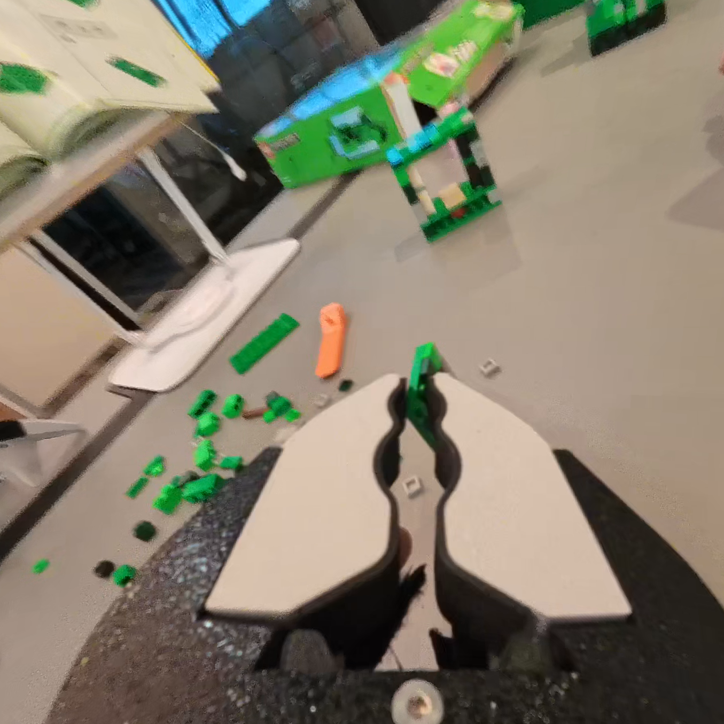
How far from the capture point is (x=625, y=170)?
0.281 meters

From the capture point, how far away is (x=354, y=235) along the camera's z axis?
1.485 ft

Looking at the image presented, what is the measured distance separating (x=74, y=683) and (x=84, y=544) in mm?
310

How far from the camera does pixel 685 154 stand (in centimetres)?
25.9

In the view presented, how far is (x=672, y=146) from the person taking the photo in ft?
0.896

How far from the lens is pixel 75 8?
42.9cm

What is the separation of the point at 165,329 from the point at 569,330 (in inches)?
17.91

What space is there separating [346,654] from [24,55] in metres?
0.459

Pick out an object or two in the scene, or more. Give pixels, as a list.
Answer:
- green plate assembly (421,384)

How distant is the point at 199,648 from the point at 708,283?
0.766 ft

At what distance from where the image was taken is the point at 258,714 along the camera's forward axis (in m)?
0.046

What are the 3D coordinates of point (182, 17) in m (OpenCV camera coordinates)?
(-1.619, -3.197, 4.757)

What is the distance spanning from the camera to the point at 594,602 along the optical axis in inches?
2.24

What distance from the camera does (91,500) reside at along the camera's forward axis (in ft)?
1.153

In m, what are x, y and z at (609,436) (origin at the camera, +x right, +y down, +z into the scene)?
(0.100, 0.031, 0.158)
